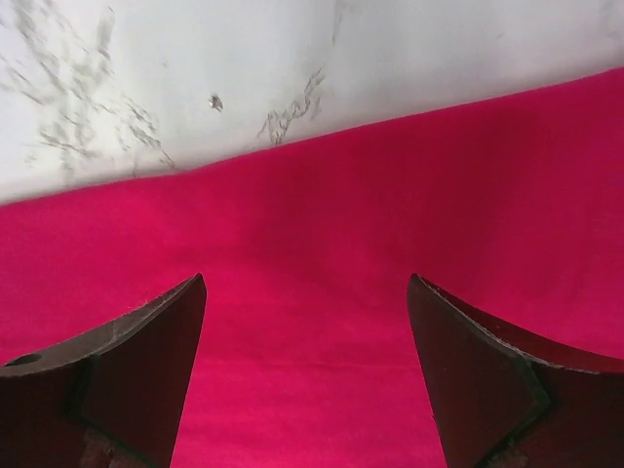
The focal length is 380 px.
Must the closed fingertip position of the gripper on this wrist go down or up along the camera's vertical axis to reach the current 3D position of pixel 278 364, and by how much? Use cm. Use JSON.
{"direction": "down", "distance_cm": 4.6}

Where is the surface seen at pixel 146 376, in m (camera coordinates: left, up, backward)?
(0.042, -0.036, -0.096)

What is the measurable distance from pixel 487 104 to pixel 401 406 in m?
0.144

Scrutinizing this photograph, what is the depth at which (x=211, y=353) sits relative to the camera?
8.03 inches

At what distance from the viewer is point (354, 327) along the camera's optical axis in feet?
0.589

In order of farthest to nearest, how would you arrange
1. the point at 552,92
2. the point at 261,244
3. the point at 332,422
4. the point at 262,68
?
the point at 332,422 > the point at 261,244 > the point at 262,68 > the point at 552,92

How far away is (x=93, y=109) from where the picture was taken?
0.566 feet

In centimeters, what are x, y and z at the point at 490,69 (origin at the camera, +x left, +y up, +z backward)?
(-6.4, 5.8, -13.3)

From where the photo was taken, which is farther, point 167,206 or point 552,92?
point 167,206

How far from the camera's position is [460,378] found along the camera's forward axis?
9.8 centimetres

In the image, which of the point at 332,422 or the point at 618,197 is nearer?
the point at 618,197

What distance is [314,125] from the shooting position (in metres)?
0.153

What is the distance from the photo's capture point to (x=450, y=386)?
0.344 ft

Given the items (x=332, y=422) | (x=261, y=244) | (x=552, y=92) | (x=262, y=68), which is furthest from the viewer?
(x=332, y=422)

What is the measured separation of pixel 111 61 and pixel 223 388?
17.2cm

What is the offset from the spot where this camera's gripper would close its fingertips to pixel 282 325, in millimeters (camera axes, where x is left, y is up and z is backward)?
(12, -24, -39)

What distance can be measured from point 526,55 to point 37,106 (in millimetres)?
209

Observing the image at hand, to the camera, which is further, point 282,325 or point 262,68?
point 282,325

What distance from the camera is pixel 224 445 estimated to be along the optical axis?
0.228m

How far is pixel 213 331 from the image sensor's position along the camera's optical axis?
7.81 inches

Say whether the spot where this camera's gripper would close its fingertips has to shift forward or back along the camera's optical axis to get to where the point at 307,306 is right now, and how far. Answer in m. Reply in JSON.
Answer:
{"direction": "forward", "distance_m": 0.033}

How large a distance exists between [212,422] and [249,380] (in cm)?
4.4

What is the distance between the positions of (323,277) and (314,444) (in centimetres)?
10.4

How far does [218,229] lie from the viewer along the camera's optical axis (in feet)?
0.581

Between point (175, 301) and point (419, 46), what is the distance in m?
0.121

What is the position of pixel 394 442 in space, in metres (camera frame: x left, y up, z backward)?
(-0.044, -0.109, -0.198)

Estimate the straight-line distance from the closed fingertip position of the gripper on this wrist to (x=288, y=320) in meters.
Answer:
0.044
